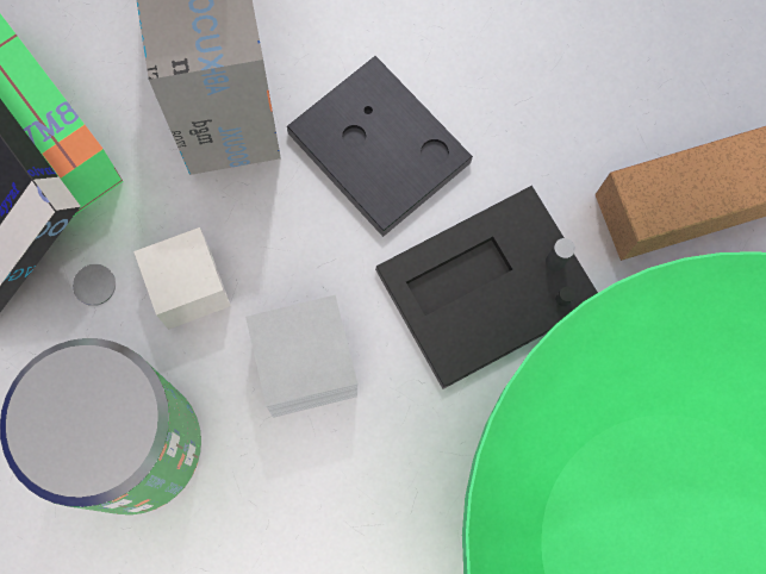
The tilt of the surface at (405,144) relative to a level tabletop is 0°.
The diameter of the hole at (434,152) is 1.6 cm.
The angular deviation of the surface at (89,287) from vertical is 90°.
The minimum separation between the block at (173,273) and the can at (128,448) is 2.8 cm.
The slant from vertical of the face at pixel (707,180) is 90°.
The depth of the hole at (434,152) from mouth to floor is 0.3 cm.
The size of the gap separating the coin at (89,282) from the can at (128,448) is 4.4 cm.
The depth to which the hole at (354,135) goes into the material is 0.4 cm.
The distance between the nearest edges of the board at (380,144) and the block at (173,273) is 7.8 cm.
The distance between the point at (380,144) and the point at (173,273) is 14.0 cm.
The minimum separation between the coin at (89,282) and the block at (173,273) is 1.8 cm.
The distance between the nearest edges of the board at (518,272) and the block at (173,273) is 8.3 cm.
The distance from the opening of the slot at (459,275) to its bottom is 0.7 cm.
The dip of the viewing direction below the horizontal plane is 76°.
